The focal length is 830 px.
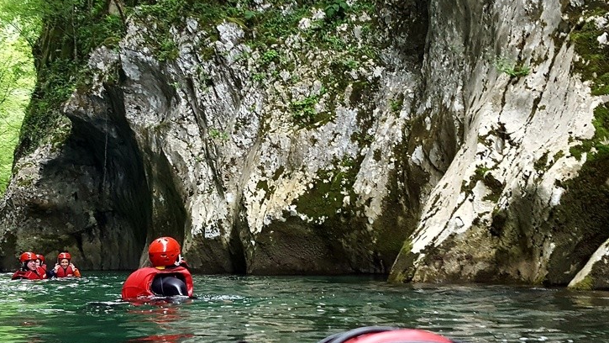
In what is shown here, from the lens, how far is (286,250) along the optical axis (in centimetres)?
1657

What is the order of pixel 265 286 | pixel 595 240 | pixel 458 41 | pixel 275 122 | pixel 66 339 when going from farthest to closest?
pixel 275 122 → pixel 458 41 → pixel 265 286 → pixel 595 240 → pixel 66 339

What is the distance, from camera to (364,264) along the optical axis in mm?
15950

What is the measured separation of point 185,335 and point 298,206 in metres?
10.3

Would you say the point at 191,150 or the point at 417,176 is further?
the point at 191,150

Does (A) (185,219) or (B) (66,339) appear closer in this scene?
(B) (66,339)

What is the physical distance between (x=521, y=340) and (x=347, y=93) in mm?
12616

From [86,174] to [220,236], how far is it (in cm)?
934

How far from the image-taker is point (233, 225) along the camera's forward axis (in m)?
18.4

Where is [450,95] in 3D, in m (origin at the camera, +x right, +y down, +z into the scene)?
(2.62, -1.35, 14.96)

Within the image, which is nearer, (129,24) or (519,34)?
(519,34)

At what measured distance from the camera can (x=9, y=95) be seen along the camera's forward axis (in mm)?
37904

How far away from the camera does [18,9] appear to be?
2535 cm

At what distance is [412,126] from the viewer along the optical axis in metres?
16.2

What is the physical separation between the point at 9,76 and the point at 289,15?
71.4 ft

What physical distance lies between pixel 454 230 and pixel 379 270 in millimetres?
4328

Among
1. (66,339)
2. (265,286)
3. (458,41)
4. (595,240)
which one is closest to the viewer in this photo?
(66,339)

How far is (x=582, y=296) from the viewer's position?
8.32m

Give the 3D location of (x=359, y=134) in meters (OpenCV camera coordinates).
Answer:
(1.12, -0.74, 17.15)

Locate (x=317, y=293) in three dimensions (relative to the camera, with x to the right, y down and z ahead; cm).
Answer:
(15, 152, 1021)

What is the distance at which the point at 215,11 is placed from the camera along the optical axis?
19.6 metres

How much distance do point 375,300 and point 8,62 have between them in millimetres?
31399

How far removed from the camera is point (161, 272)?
9013 millimetres
